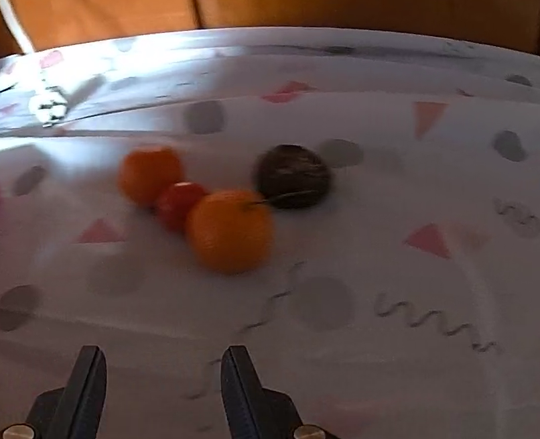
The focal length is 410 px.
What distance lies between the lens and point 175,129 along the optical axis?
0.952ft

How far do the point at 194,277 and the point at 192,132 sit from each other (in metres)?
0.13

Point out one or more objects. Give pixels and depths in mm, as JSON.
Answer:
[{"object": "dark round fruit", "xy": [294, 175], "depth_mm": 228}, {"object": "patterned cloth", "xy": [474, 316], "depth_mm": 181}, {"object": "red tomato", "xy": [179, 203], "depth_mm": 209}]

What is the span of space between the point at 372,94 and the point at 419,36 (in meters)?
0.15

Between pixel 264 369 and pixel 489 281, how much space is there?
0.13m

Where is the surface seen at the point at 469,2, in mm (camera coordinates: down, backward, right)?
(-219, -349, 221)

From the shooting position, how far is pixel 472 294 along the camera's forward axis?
0.19 meters

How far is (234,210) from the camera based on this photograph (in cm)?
18.9

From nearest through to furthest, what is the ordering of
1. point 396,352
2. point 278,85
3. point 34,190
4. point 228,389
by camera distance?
point 228,389 < point 396,352 < point 34,190 < point 278,85

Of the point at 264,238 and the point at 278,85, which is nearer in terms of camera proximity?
the point at 264,238

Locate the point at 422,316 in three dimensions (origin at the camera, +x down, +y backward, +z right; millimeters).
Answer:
(43, -183, 74)

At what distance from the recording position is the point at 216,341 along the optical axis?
6.84 inches

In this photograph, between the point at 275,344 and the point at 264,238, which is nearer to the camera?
the point at 275,344

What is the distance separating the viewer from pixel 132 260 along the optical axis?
0.21 meters

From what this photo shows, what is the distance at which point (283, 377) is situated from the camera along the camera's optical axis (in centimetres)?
16.2

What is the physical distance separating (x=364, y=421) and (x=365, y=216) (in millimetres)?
115

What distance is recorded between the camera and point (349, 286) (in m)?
0.20

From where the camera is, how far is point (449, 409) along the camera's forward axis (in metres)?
0.15
